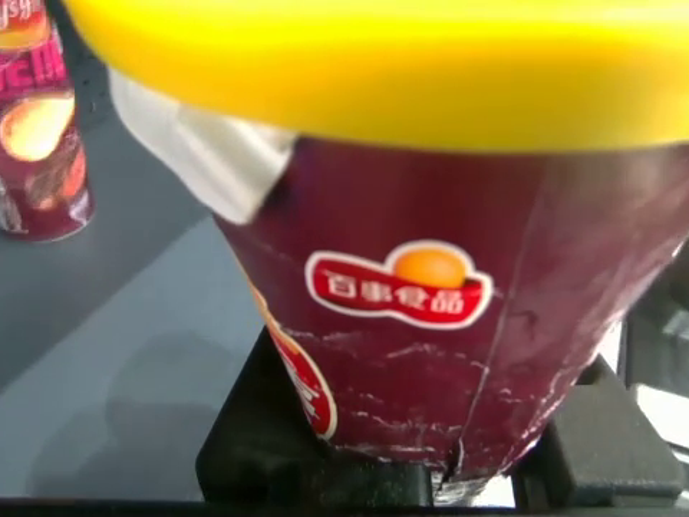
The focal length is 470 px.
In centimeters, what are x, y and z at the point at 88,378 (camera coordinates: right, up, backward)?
(-14.1, -6.6, -26.9)

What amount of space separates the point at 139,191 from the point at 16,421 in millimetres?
193

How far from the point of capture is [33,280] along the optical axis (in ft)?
1.004

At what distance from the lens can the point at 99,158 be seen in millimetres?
400

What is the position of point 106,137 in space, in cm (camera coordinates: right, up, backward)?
(-20.5, 10.5, -42.3)

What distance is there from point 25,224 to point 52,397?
0.398 feet

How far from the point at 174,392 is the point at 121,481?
0.052 meters

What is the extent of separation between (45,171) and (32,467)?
0.567 ft

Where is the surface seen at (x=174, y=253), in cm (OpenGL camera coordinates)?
(-12.1, 0.4, -34.8)

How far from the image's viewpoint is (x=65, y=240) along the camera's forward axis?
1.092 ft

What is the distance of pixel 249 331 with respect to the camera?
315 millimetres

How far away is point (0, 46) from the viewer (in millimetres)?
259

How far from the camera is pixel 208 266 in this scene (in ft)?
1.138

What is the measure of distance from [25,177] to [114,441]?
16.9 cm

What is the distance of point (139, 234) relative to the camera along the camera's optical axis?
1.158 ft

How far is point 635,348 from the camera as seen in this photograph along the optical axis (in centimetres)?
46.3

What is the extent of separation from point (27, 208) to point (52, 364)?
0.104 metres

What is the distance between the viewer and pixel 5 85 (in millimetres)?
271
